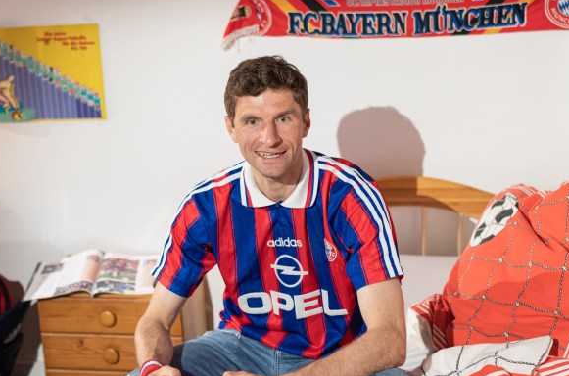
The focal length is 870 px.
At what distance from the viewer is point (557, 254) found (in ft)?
7.67

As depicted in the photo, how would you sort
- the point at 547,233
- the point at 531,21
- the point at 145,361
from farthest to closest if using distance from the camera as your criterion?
the point at 531,21 > the point at 547,233 > the point at 145,361

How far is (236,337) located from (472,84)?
1.24 metres

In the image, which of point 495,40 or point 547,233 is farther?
point 495,40

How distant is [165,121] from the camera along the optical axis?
306 cm

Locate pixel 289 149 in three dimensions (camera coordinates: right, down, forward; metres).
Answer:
(0.01, -0.09, 2.02)

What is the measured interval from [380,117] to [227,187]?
97 centimetres

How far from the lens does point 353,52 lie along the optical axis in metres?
2.93

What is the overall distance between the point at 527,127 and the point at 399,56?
1.57 ft

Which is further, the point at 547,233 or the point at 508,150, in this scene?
the point at 508,150

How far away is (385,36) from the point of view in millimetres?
2899

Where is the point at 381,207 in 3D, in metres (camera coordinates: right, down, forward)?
(0.23, 0.05, 2.10)

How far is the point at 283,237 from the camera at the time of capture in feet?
6.93

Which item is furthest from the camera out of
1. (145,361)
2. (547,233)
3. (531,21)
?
(531,21)

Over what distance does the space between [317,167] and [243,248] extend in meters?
0.27

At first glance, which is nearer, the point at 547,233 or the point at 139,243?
the point at 547,233

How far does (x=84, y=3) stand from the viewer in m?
2.98

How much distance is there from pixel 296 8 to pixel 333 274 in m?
1.12

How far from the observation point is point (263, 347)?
2193 mm

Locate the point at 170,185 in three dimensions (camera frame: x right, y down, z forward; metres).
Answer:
(-0.41, -0.01, 3.12)

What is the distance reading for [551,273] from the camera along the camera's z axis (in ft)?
7.61

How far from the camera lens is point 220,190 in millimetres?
2154

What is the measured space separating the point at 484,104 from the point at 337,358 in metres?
1.30
